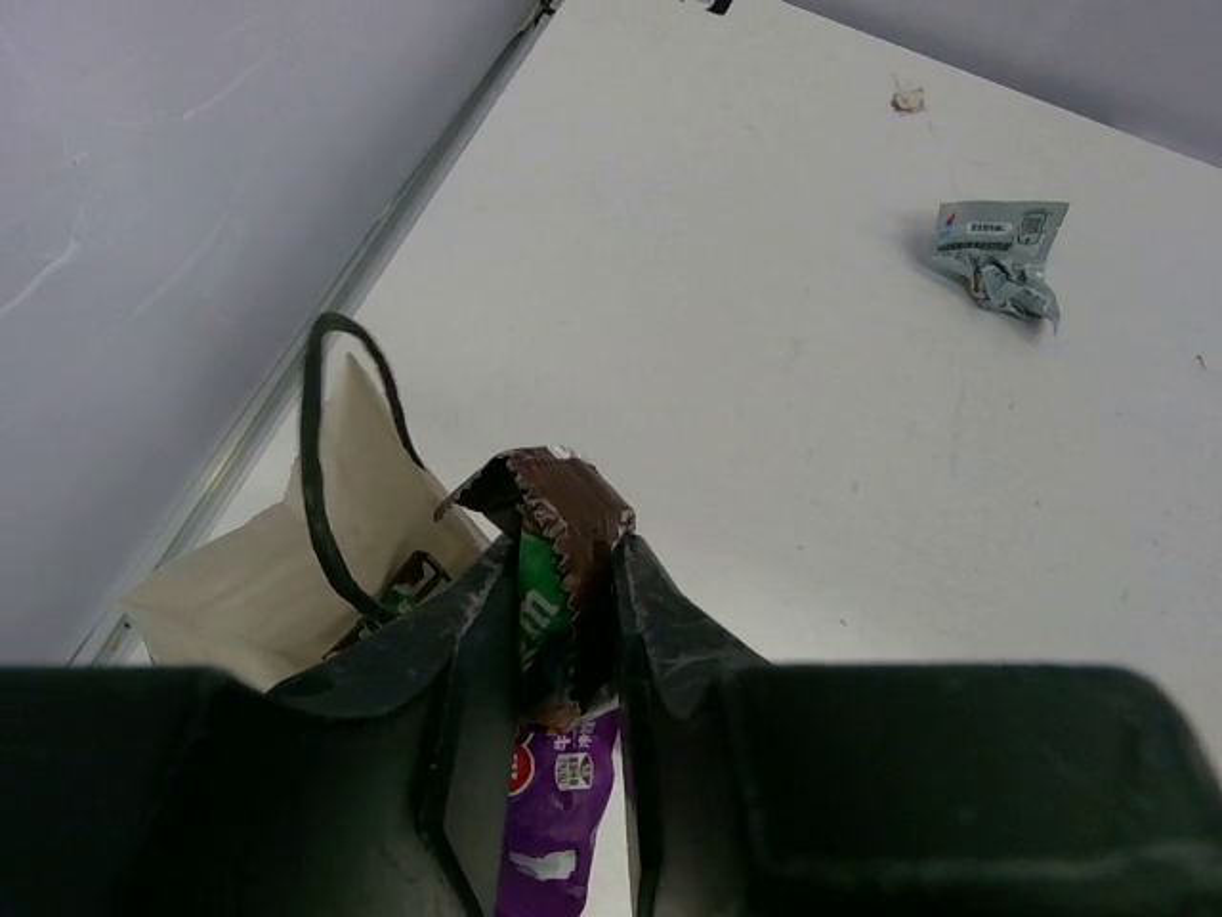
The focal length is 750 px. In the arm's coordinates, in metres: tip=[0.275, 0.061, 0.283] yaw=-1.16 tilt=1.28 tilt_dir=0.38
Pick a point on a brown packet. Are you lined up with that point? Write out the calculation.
Brown packet: pixel (554, 507)
Spot straight below the gripper: (569, 550)
Offset right in the image ≈ -0.003 m
Offset up in the image ≈ 0.003 m
Image right, in the arm's axes = (cos(yaw), sin(yaw)) = (cos(-1.16), sin(-1.16)) = (0.399, -0.917)
Image up, in the arm's axes = (-sin(yaw), cos(yaw)) = (0.917, 0.399)
Move = offset right × image right + offset up × image up = -0.003 × (0.399, -0.917) + 0.003 × (0.917, 0.399) = (0.002, 0.004) m
New position = tip + move = (0.275, 0.061) + (0.002, 0.004) = (0.277, 0.065) m
Length of the move = √(0.002² + 0.004²) = 0.004 m
Lined up (within 0.02 m)? 0.004 < 0.02, so yes
